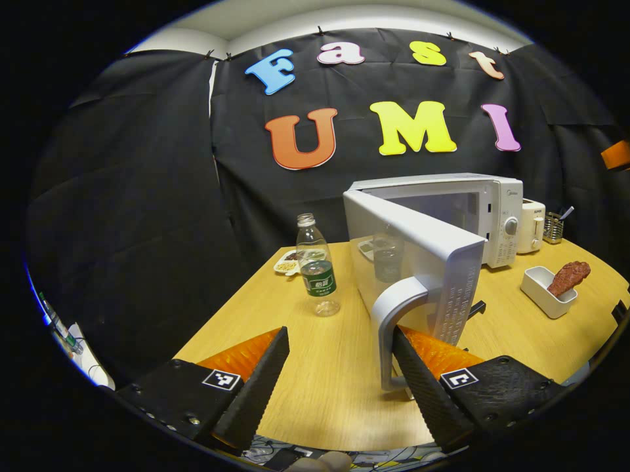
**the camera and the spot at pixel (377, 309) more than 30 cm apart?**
No.

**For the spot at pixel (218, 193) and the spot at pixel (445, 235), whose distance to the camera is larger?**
It would be the spot at pixel (218, 193).

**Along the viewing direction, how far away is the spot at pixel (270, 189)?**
Around 85 cm.

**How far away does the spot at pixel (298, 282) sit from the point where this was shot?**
53 cm, roughly.

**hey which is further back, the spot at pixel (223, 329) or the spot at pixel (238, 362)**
The farther one is the spot at pixel (223, 329).

